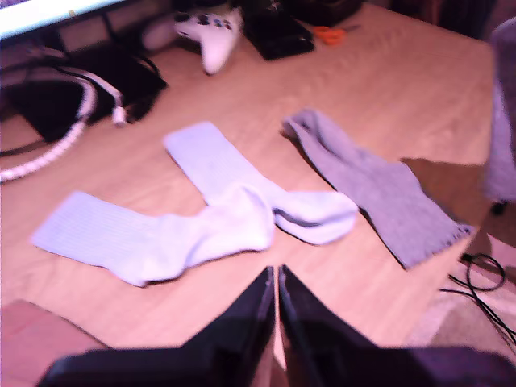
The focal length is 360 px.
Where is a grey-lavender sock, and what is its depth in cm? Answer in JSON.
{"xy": [413, 226], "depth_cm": 39.0}
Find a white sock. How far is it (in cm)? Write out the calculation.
Location: (143, 249)
Endpoints: (32, 242), (272, 232)
Size in the image = √((272 − 32)² + (242 − 232)²) = 240 px
Actual size ≈ 25.5 cm
Depth = focal length × actual size / size in the image = 360 × 25.5 / 240 = 38.2 cm
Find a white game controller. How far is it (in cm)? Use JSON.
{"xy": [218, 32], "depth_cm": 59.5}
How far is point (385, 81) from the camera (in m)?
0.608
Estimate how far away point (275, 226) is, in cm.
39.8
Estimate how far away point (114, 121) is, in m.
0.518
